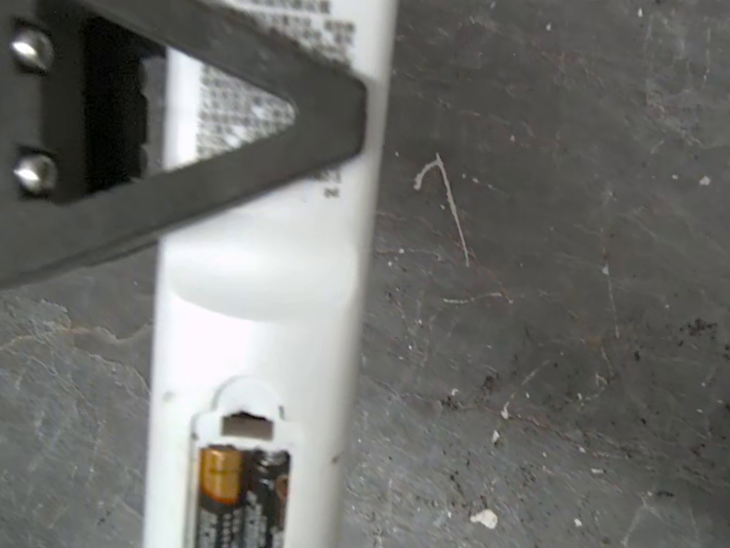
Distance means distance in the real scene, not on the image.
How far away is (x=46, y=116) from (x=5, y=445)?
0.302 metres

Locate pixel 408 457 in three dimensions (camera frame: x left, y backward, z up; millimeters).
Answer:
(-23, -326, -91)

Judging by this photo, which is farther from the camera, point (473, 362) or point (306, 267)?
point (473, 362)

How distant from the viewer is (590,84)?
0.378 meters

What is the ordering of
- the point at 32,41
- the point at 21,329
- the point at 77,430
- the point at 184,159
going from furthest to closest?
1. the point at 21,329
2. the point at 77,430
3. the point at 184,159
4. the point at 32,41

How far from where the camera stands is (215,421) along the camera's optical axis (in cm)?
14.6

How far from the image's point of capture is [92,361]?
369 millimetres

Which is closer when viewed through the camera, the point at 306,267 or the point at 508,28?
the point at 306,267

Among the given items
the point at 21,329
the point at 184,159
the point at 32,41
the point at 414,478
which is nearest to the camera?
the point at 32,41

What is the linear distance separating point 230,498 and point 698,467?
256mm

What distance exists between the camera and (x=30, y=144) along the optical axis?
0.120 meters

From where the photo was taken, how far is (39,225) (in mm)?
122

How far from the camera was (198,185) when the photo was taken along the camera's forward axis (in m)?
0.129

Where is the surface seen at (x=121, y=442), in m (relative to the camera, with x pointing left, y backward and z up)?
(0.134, -0.351, -0.088)

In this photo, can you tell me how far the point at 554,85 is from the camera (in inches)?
15.04

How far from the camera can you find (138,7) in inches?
4.81

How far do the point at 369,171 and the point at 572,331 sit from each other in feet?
0.750

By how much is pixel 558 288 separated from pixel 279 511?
9.30 inches

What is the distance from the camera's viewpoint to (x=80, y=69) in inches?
5.20

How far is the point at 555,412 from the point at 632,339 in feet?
0.186

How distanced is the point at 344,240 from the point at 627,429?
23.8cm

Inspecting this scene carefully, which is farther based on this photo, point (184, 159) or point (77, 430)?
point (77, 430)

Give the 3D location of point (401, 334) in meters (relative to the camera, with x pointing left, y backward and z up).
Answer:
(-0.020, -0.347, -0.032)
